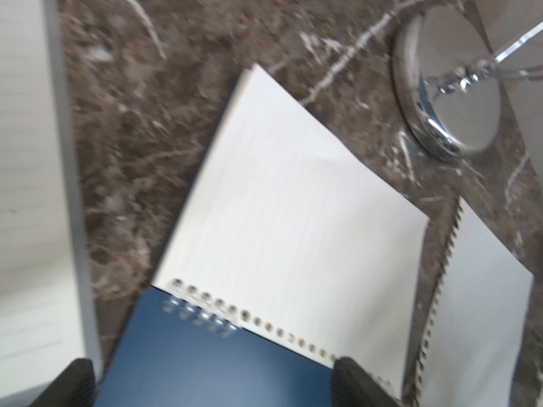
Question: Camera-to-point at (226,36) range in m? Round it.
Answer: 0.21

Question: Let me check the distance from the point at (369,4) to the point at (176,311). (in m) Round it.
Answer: 0.31

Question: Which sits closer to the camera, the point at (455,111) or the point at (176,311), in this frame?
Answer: point at (176,311)

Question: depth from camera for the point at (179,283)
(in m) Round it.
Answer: 0.17

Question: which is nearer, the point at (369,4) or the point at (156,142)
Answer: point at (156,142)

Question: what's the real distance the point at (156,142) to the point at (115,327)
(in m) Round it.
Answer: 0.10

